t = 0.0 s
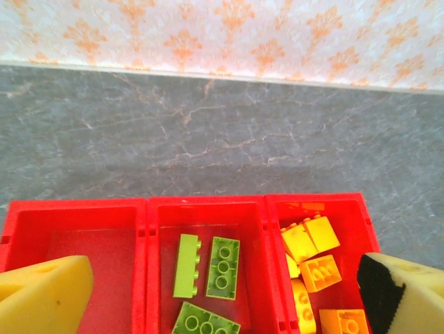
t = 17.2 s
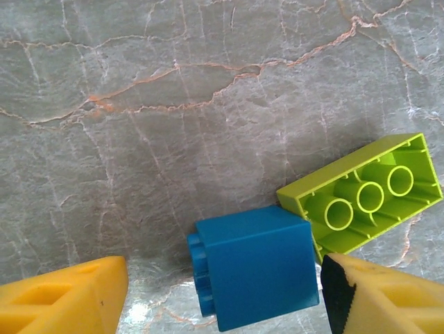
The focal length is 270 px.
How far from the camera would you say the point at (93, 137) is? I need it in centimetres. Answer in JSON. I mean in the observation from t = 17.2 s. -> {"answer_cm": 11.0}
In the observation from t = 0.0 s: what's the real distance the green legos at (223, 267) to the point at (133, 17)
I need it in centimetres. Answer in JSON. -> {"answer_cm": 35.2}
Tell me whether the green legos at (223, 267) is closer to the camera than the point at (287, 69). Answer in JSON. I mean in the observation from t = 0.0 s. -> {"answer": true}
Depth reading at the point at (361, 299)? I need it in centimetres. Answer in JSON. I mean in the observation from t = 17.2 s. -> {"answer_cm": 6.4}
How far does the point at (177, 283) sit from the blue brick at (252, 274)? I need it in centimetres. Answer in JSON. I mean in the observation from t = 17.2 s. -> {"answer_cm": 4.2}
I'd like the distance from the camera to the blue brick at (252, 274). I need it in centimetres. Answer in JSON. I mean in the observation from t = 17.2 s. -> {"answer_cm": 9.3}
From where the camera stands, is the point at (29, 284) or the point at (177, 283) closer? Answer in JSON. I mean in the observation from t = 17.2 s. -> {"answer": "point at (29, 284)"}
